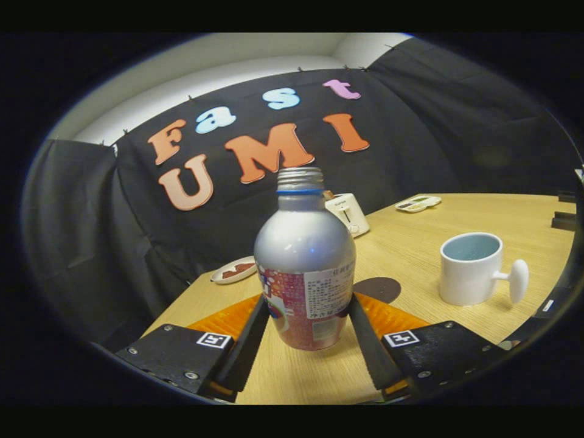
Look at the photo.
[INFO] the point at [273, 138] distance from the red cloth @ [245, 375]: can't see any red cloth
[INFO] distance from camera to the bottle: 96 mm
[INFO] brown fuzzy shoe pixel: brown fuzzy shoe not found
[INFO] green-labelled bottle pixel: green-labelled bottle not found
